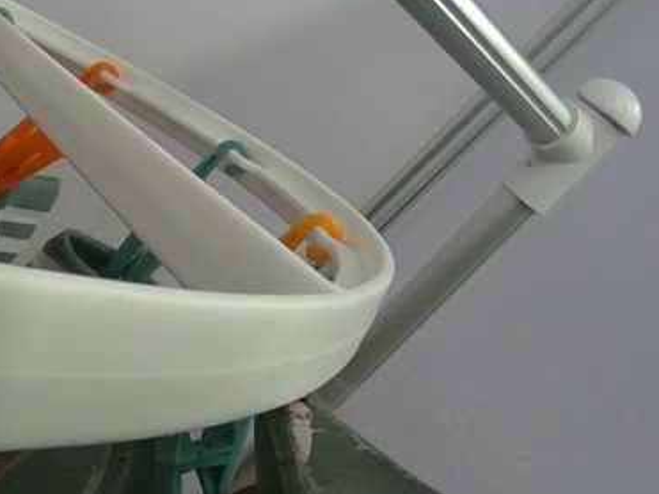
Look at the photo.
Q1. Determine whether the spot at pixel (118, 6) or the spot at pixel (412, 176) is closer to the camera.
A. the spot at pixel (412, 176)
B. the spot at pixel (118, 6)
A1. B

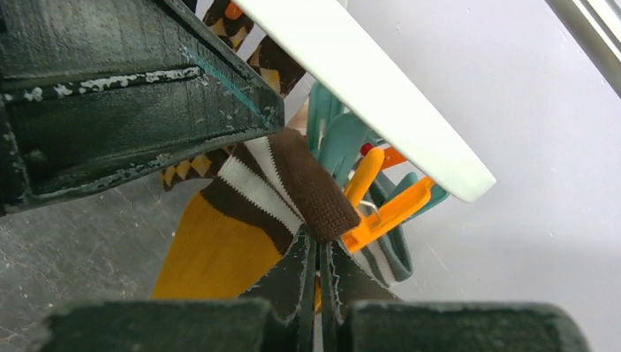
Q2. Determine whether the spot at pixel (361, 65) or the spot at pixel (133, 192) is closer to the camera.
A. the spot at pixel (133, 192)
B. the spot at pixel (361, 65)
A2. B

